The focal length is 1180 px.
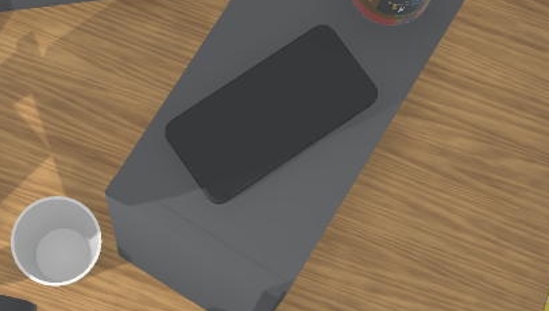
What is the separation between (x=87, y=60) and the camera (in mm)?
1238

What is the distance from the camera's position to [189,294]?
1145mm

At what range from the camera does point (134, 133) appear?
4.012ft

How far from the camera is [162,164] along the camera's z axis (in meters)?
0.916

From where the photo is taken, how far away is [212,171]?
2.985 ft

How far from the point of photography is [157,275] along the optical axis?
1.156 m

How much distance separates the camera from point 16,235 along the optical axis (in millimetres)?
1110

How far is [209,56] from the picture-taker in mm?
942
